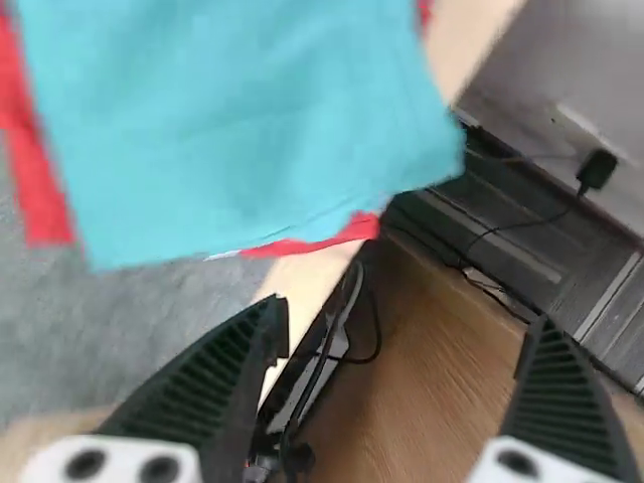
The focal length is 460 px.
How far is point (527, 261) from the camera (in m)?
1.275
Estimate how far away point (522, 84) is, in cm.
86.2
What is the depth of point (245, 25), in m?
0.214
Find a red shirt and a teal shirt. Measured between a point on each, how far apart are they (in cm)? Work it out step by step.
Red shirt: at (39, 191), depth: about 21.6 cm
Teal shirt: at (231, 122), depth: about 22.3 cm
Offset across the image: about 9.6 cm
Depth offset = 22.3 - 21.6 = 0.7 cm
Straight-line distance = sqrt(offset across the image^2 + depth offset^2) = sqrt(9.6^2 + 0.7^2) = 9.6 cm
